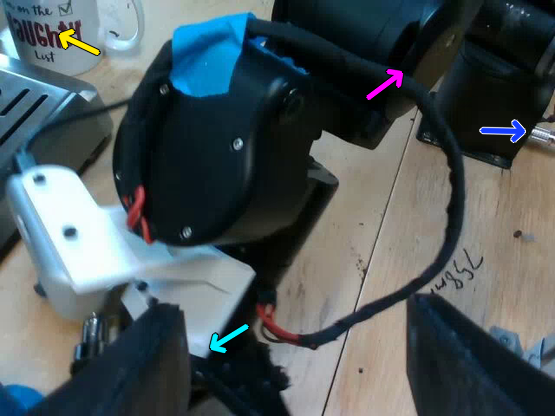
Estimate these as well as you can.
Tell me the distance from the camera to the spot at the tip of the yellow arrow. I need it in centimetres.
47.6 centimeters
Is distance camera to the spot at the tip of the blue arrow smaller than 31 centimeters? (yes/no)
no
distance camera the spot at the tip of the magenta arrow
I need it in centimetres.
19.5 centimeters
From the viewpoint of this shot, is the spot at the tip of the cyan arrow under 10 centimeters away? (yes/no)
no
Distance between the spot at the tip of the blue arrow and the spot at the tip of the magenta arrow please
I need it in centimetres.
34.0 centimeters
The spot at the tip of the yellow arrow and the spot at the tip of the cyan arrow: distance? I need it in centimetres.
36.5 centimeters
